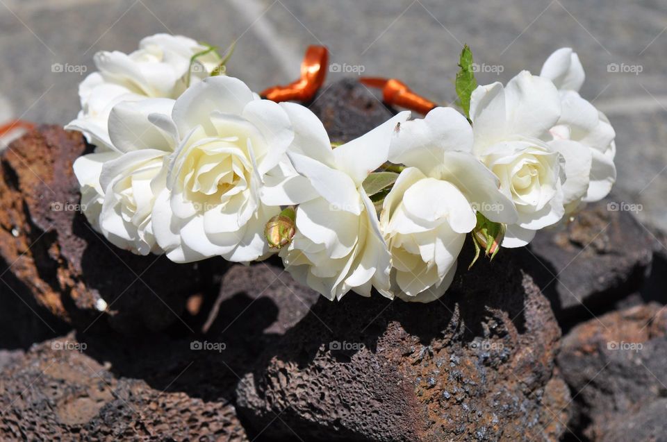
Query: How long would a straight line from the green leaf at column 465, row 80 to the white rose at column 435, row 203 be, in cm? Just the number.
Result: 6.5
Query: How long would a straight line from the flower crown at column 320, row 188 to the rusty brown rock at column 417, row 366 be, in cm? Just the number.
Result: 9.8
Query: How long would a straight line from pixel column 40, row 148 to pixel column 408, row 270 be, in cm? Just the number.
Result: 22.4
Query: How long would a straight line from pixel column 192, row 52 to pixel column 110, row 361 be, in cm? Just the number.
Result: 15.7
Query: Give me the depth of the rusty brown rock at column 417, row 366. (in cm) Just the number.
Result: 45.6
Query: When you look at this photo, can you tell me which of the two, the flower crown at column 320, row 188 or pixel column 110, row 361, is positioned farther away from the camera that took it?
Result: pixel column 110, row 361
